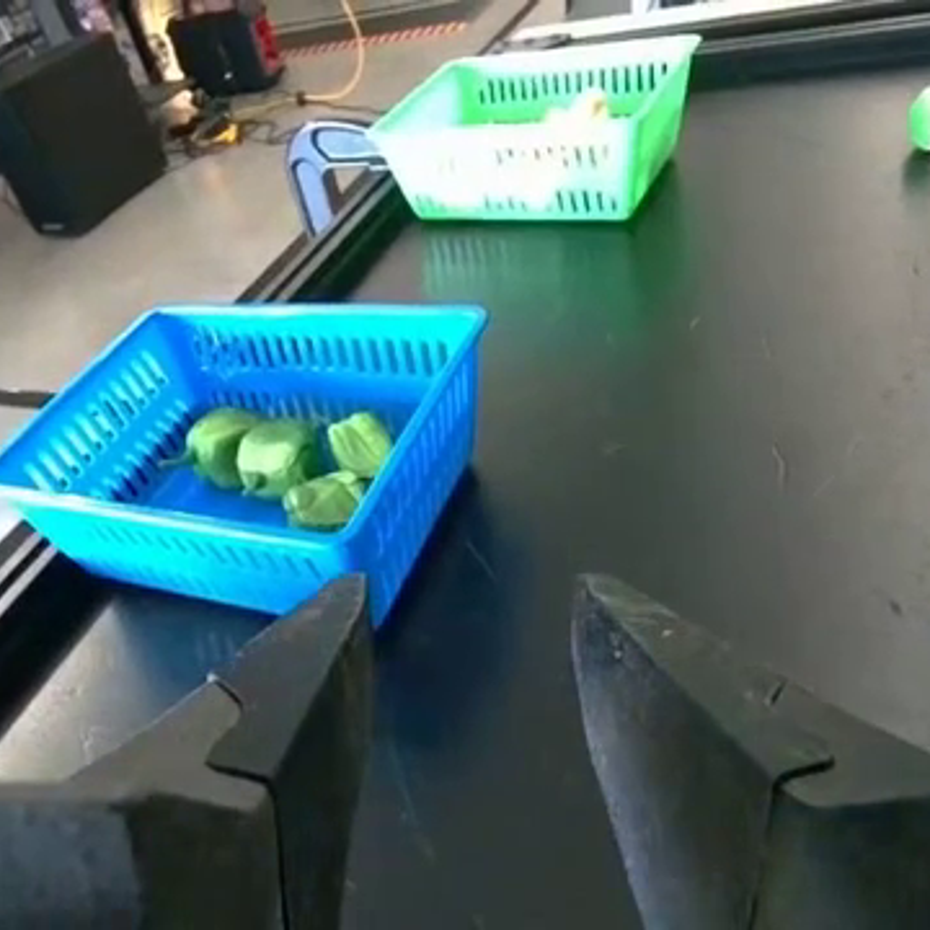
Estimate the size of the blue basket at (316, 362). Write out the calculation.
True size ~ 15.7 cm
Edge pixels: (20, 433), (463, 467)
Size in pixels = sqrt((463 - 20)**2 + (467 - 433)**2) = 444 px
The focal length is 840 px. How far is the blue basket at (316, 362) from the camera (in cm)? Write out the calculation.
Depth = focal length * true size / size in pixels = 840 * 15.7 / 444 = 29.7 cm
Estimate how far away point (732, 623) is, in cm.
23.3
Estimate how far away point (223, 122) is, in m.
3.794
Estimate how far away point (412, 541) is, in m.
0.270
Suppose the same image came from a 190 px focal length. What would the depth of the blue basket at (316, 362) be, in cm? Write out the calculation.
Depth = focal length * true size / size in pixels = 190 * 15.7 / 444 = 6.7 cm
